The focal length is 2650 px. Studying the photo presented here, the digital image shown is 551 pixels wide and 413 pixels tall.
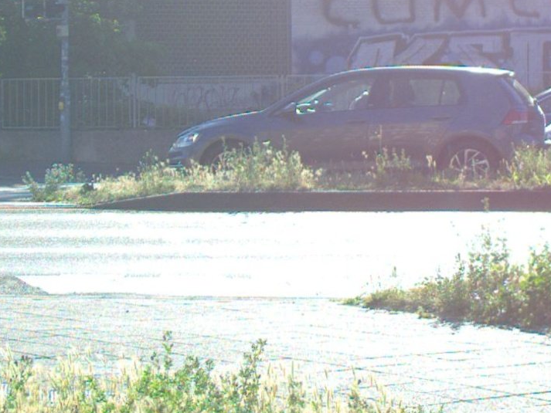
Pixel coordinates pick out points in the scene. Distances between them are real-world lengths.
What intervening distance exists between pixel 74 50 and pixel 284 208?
1826cm

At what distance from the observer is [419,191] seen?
83.0 feet

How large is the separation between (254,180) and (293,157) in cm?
248

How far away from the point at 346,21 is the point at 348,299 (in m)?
34.9

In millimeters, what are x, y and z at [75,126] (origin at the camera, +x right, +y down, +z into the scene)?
(-3276, -1304, 43201)

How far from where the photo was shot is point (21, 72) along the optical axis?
44.1 meters

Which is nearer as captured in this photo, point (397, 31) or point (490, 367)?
point (490, 367)

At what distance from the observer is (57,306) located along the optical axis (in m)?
17.0

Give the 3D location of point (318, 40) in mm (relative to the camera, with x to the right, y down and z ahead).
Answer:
(864, -3262, 52352)

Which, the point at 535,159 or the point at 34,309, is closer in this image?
the point at 34,309

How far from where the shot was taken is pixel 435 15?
172 ft

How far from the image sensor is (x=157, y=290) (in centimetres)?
1829

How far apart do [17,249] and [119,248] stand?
837 mm

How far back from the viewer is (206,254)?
20.8m

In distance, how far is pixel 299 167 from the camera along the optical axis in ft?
86.1

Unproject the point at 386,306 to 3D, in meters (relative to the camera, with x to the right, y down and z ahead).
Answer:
(0.70, 0.63, 16.88)

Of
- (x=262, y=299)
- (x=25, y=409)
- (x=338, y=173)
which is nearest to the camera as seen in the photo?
(x=25, y=409)

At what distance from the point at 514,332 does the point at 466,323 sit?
26.7 inches

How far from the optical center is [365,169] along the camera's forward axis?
28.7m

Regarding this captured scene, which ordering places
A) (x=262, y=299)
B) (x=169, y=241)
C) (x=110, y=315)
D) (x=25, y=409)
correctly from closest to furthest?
(x=25, y=409), (x=110, y=315), (x=262, y=299), (x=169, y=241)

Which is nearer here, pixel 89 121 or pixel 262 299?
pixel 262 299

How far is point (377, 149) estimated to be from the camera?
2872 cm

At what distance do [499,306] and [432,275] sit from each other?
11.5ft
